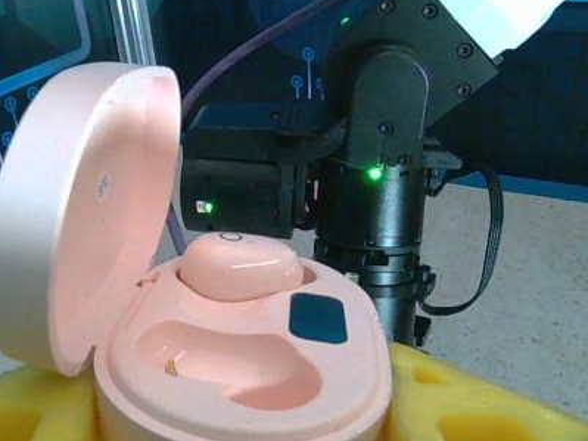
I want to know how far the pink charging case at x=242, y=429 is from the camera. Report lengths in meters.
0.066 meters

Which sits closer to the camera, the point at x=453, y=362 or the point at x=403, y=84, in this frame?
the point at x=403, y=84

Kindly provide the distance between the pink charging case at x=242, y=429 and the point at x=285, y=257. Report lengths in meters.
0.030 meters

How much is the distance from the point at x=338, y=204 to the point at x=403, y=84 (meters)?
0.077 meters

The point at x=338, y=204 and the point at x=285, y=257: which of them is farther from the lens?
the point at x=338, y=204

